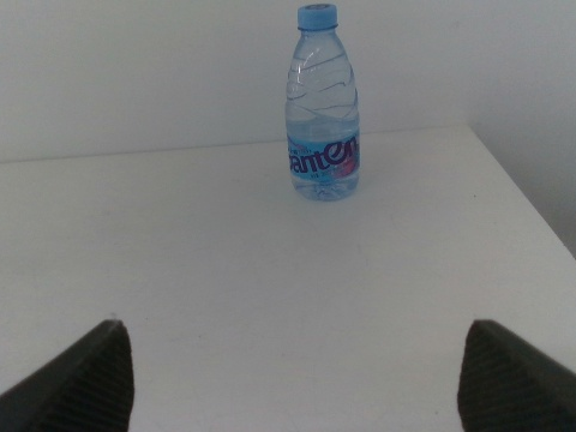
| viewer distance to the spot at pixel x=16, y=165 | 0.617 metres. |
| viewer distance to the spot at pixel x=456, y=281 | 0.390 metres. |
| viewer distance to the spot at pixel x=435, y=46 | 0.583 metres. |
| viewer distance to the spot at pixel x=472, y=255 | 0.416 metres. |
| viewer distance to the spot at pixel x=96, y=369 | 0.096 metres. |
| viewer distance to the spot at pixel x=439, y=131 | 0.630 metres. |
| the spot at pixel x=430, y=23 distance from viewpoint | 0.570 metres. |
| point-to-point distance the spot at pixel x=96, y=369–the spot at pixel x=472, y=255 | 0.363 metres. |
